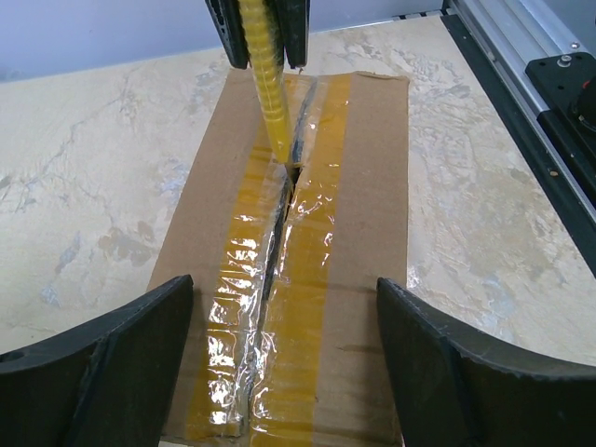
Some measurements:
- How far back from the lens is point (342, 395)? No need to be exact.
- Somewhere near 13 cm.
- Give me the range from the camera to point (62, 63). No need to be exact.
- Roughly 53 cm.
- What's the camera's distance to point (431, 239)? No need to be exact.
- Depth: 31 cm.
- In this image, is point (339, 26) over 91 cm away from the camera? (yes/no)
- No.
